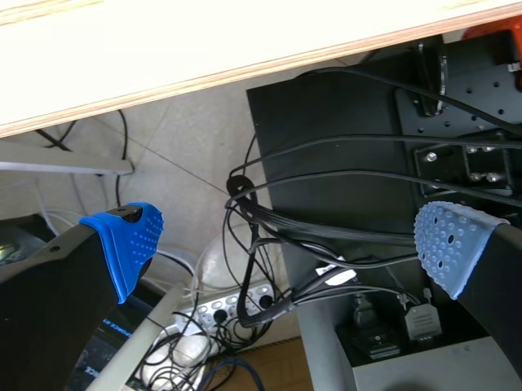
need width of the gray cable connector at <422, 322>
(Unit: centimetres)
about 3.5 centimetres

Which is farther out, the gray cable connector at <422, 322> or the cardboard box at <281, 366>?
the cardboard box

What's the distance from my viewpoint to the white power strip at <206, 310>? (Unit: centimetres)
about 88.5 centimetres

